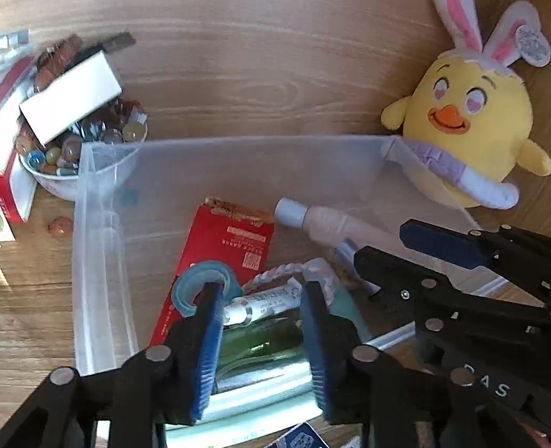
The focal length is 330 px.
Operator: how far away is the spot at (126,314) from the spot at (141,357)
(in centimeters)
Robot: approx. 12.2 centimeters
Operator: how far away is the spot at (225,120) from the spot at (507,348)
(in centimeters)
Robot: approx. 30.6 centimeters
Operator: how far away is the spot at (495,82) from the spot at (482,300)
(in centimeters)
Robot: approx. 26.0 centimeters
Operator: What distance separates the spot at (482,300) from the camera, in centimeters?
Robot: approx. 11.2 centimeters
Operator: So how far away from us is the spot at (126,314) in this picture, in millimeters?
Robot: approx. 181 millimeters
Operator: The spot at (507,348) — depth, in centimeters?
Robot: approx. 8.7 centimeters
